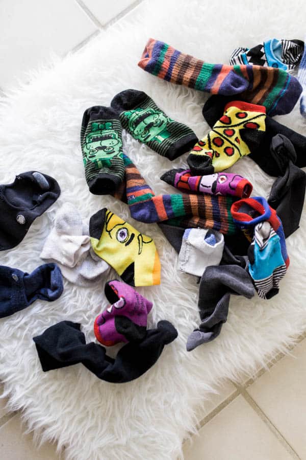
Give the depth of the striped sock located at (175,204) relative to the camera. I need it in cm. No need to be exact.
105 centimetres from the camera.
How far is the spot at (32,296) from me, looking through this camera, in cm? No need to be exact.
104 centimetres.
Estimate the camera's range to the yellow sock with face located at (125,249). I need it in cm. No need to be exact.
The yellow sock with face located at (125,249) sits about 105 centimetres away.
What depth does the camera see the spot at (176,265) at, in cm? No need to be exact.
Estimated at 106 centimetres.
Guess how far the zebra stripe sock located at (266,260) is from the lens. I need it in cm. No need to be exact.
Depth: 100 centimetres.
